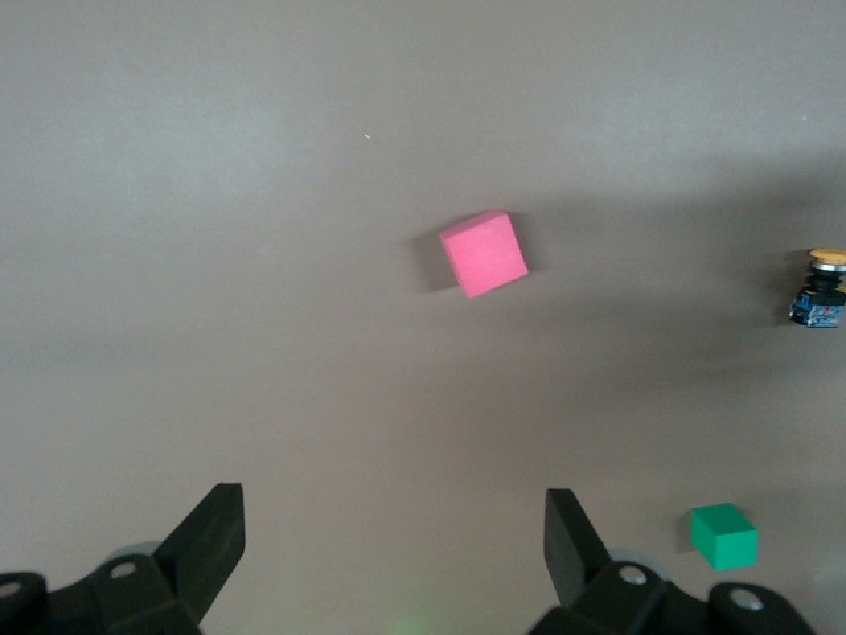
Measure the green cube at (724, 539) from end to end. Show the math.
Actual span: about 7.4 cm
Edges: (724, 504), (724, 569)
Span in the image = 569 - 504 = 65 px
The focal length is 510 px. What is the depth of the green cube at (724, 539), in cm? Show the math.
Depth = focal length * actual span / span in the image = 510 * 7.4 / 65 = 58.1 cm
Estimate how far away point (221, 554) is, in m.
0.14
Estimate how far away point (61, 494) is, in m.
0.57
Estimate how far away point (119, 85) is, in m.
0.46
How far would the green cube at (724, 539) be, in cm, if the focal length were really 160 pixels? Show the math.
Depth = focal length * actual span / span in the image = 160 * 7.4 / 65 = 18.2 cm
